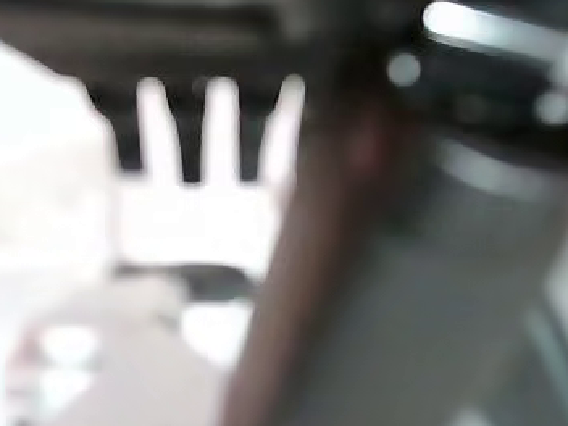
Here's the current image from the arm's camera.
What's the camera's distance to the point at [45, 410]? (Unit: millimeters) Roughly 308mm.
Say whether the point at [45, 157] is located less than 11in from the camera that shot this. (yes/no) No.
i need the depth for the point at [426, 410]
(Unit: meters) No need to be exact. Roughly 0.11m.
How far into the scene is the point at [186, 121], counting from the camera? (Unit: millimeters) Roughly 126mm.
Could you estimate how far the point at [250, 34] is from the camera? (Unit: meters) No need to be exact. Roughly 0.08m.
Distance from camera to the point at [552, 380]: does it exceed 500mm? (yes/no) No.
